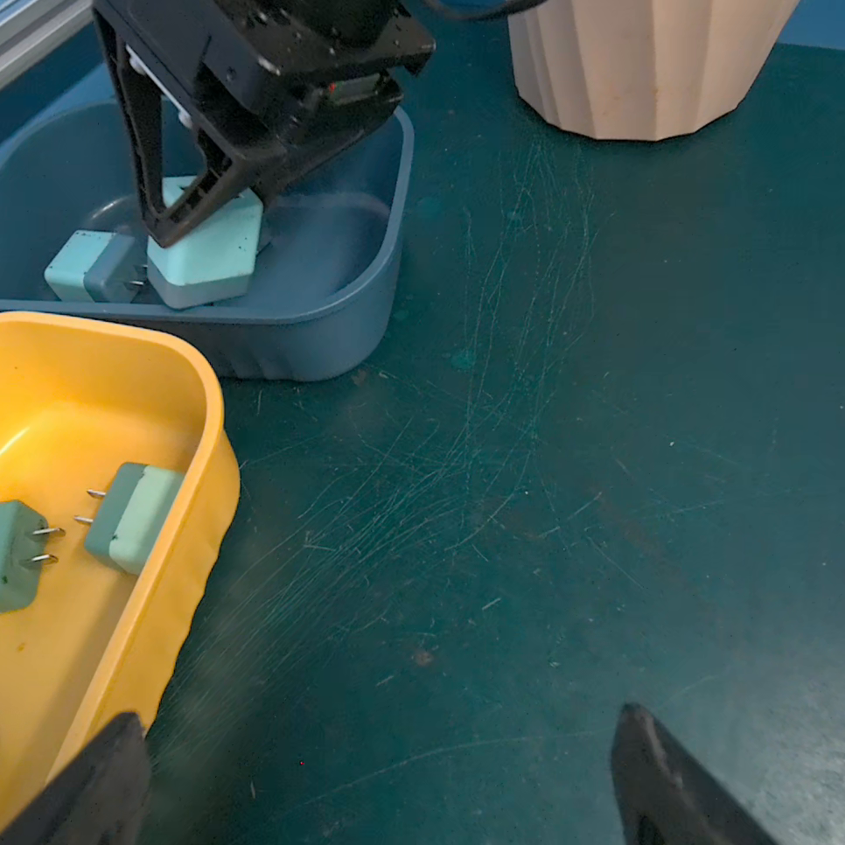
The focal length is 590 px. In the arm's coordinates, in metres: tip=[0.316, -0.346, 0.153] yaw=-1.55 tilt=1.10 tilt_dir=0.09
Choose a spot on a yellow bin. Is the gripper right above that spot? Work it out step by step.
Yellow bin: at (185, 597)
Where the gripper would land: (430, 770)
Error right in the picture ≈ -0.087 m
Error up in the picture ≈ 0.050 m
Picture right, in the arm's axes = (cos(yaw), sin(yaw)) = (cos(-1.55), sin(-1.55)) = (0.021, -1.000)
Picture up, in the arm's axes = (-sin(yaw), cos(yaw)) = (1.000, 0.021)
Move = error right × picture right + error up × picture up = -0.087 × (0.021, -1.000) + 0.050 × (1.000, 0.021) = (0.048, 0.088) m
Target = tip + move = (0.316, -0.346) + (0.048, 0.088) = (0.364, -0.258) m
Length of the move = √(0.048² + 0.088²) = 0.100 m
Lined up (within 0.02 m)? 0.100 ≥ 0.02, so no
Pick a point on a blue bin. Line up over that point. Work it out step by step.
Blue bin: at (302, 341)
Where the gripper would land: (430, 770)
Error right in the picture ≈ -0.048 m
Error up in the picture ≈ 0.151 m
Picture right, in the arm's axes = (cos(yaw), sin(yaw)) = (cos(-1.55), sin(-1.55)) = (0.021, -1.000)
Picture up, in the arm's axes = (-sin(yaw), cos(yaw)) = (1.000, 0.021)
Move = error right × picture right + error up × picture up = -0.048 × (0.021, -1.000) + 0.151 × (1.000, 0.021) = (0.150, 0.051) m
Target = tip + move = (0.316, -0.346) + (0.150, 0.051) = (0.466, -0.295) m
Length of the move = √(0.150² + 0.051²) = 0.158 m
Lined up already (within 0.02 m)? 0.158 ≥ 0.02, so no
